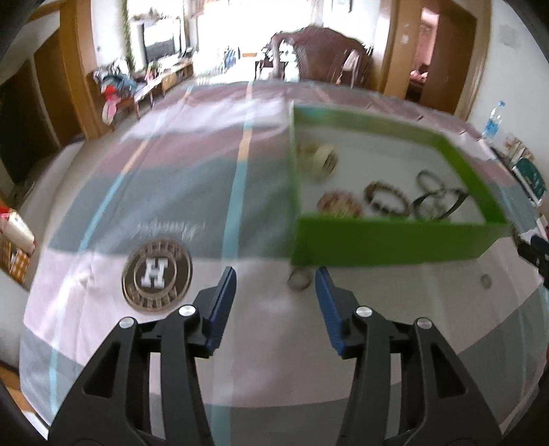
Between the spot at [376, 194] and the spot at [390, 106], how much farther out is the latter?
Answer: 0.263 metres
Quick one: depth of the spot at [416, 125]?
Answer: 0.259 metres
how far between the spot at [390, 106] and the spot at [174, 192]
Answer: 0.635 metres
